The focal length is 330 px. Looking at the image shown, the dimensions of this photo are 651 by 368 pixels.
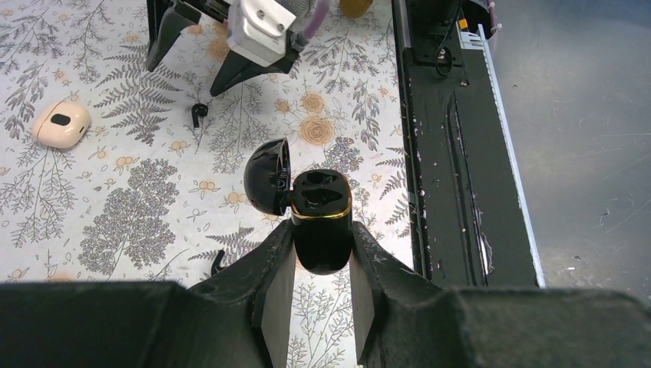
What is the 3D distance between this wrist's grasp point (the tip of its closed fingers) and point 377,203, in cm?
23.3

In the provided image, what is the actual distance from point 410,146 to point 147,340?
0.400 m

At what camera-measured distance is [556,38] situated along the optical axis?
1.672 ft

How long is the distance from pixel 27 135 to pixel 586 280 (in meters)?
0.642

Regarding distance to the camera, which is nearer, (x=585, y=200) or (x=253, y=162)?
(x=253, y=162)

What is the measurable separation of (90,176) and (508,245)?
46.6 cm

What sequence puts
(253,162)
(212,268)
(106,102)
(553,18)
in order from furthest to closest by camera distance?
1. (553,18)
2. (106,102)
3. (212,268)
4. (253,162)

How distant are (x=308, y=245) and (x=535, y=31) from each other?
1.905 feet

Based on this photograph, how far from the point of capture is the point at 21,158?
353 mm

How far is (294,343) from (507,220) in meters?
0.272

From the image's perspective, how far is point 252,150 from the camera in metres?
0.385

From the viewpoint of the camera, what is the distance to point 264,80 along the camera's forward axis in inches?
16.73

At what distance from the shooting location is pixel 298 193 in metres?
0.119

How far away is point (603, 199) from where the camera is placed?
15.90 inches

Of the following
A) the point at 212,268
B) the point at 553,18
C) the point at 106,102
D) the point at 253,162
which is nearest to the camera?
the point at 253,162

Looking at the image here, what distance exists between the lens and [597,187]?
1.347 feet

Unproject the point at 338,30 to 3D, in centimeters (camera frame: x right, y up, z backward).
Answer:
(1.7, 22.7, -47.3)

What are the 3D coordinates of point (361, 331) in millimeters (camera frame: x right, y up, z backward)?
(10, -43, -98)

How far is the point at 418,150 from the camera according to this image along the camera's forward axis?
40.7 cm

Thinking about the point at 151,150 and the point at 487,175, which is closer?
the point at 151,150

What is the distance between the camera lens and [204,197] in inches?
14.06

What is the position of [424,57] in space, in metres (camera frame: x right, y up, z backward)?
(0.135, 0.180, -0.457)

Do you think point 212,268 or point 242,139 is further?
point 242,139

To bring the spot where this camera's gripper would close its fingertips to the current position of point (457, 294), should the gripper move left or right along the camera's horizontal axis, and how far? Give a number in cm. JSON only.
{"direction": "right", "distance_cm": 1.6}

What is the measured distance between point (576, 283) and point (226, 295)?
0.422 m

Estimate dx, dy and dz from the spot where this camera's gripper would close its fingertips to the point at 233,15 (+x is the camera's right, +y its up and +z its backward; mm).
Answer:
(-70, 151, -104)

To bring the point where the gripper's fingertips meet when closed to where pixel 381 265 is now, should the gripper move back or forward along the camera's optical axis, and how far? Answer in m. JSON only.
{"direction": "back", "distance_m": 0.056}
